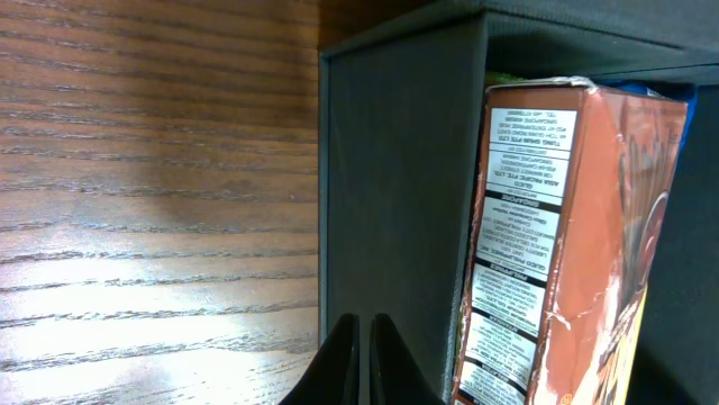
[request] need to line the fingers up with the brown box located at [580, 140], which way, left or right? Format: JSON
[reply] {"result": "right"}
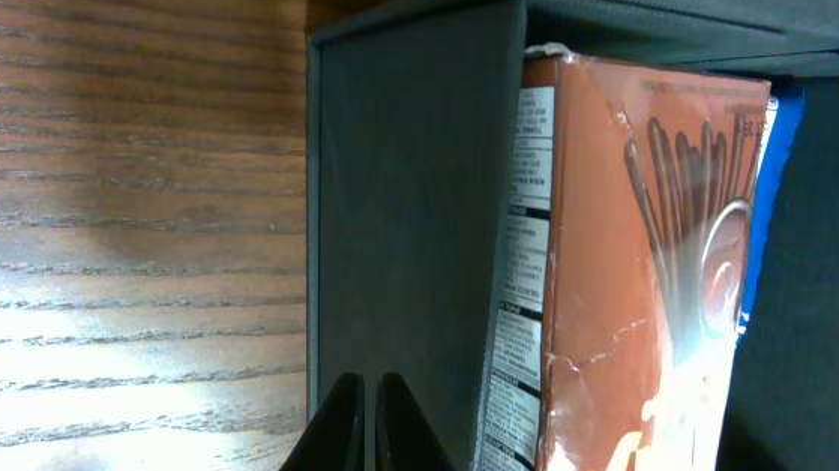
[request] need to line the fingers up with the brown box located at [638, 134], which way, left or right? Format: JSON
[reply] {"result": "right"}
